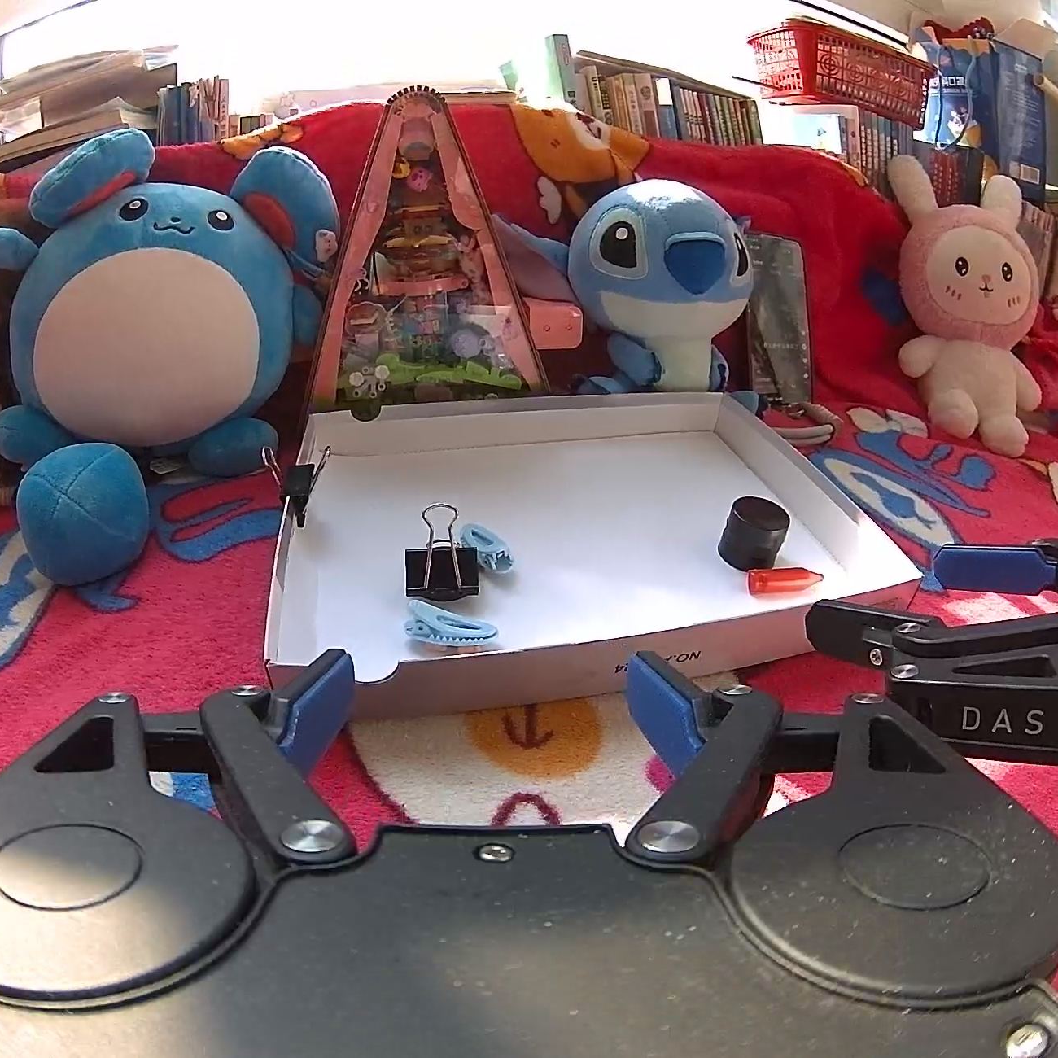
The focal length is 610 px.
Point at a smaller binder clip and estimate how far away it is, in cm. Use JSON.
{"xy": [441, 570], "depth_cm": 27.3}
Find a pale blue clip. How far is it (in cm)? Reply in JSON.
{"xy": [437, 626], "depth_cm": 24.7}
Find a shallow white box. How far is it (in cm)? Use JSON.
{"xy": [609, 497], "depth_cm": 36.2}
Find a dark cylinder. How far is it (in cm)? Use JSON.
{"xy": [753, 538], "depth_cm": 29.5}
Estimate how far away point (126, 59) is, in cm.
33.2
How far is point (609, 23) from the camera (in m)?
0.543
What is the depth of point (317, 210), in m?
0.356
